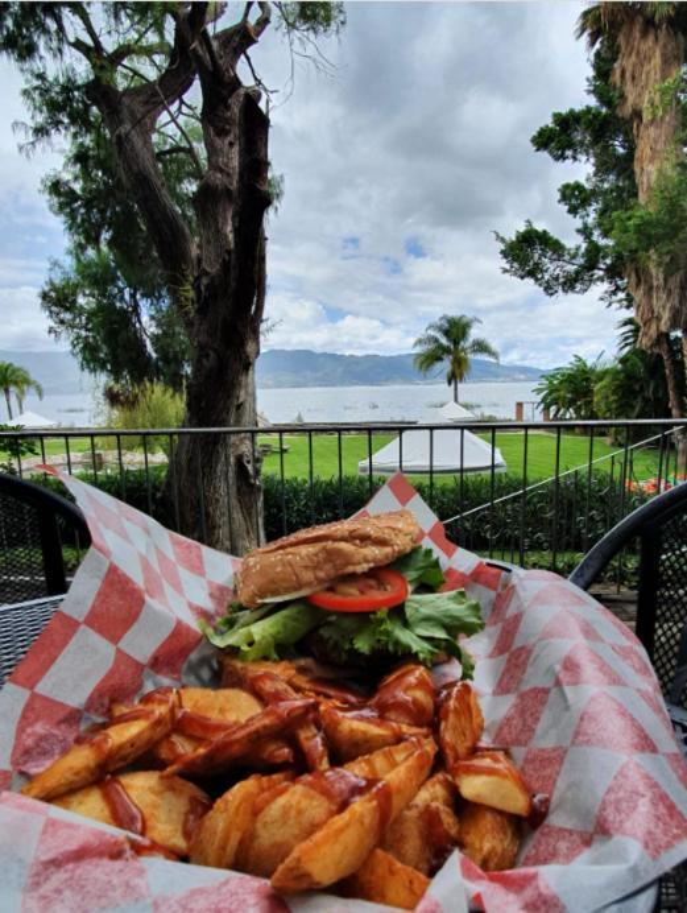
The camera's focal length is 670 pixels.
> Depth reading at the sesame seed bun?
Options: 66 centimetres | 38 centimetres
38 centimetres
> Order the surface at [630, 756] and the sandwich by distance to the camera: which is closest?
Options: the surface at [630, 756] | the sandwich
the surface at [630, 756]
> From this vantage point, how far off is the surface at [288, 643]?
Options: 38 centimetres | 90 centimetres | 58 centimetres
38 centimetres
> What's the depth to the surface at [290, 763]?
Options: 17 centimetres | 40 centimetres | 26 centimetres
26 centimetres
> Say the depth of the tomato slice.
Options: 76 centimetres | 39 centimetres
39 centimetres
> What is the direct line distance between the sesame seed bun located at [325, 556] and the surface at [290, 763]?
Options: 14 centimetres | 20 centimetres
14 centimetres
